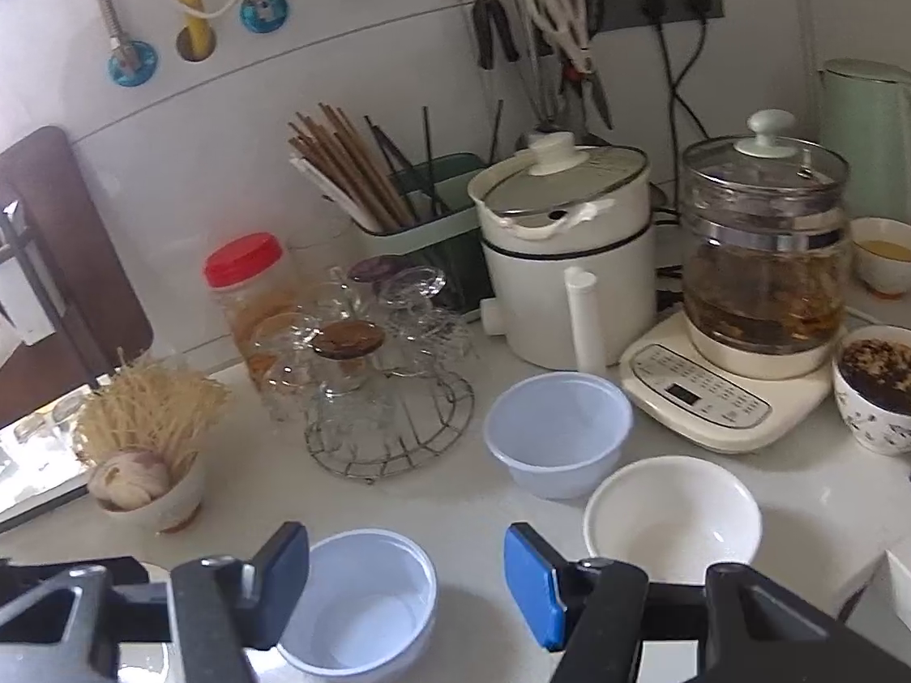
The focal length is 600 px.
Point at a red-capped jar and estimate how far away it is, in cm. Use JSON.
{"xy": [252, 279], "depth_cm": 63.0}
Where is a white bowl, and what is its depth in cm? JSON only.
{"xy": [364, 612], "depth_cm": 42.2}
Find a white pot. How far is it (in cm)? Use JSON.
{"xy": [603, 236], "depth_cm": 48.3}
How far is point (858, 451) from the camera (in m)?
0.393
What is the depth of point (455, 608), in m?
0.407
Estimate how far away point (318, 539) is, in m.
0.496
